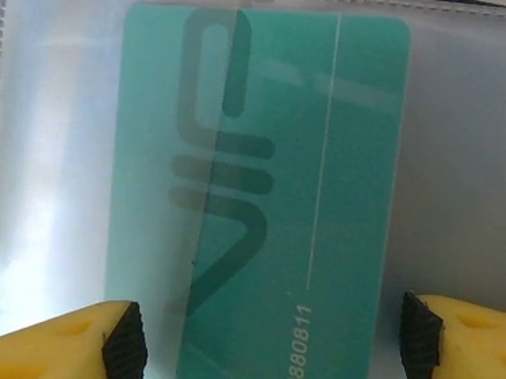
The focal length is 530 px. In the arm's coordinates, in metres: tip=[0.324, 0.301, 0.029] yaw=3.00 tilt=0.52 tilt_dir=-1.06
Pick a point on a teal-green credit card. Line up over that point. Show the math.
Teal-green credit card: at (263, 203)
Going straight down, the gripper lands at: (273, 322)
Offset right in the image ≈ 0.000 m
Offset up in the image ≈ 0.022 m
Image right, in the arm's axes = (cos(yaw), sin(yaw)) = (cos(3.00), sin(3.00)) = (-0.990, 0.141)
Image up, in the arm's axes = (-sin(yaw), cos(yaw)) = (-0.141, -0.990)
Move = offset right × image right + offset up × image up = 0.000 × (-0.990, 0.141) + 0.022 × (-0.141, -0.990) = (-0.003, -0.022) m
Target = tip + move = (0.324, 0.301) + (-0.003, -0.022) = (0.321, 0.279) m
Length of the move = √((-0.003)² + (-0.022)²) = 0.022 m
Already lined up (within 0.02 m)? 0.022 ≥ 0.02, so no
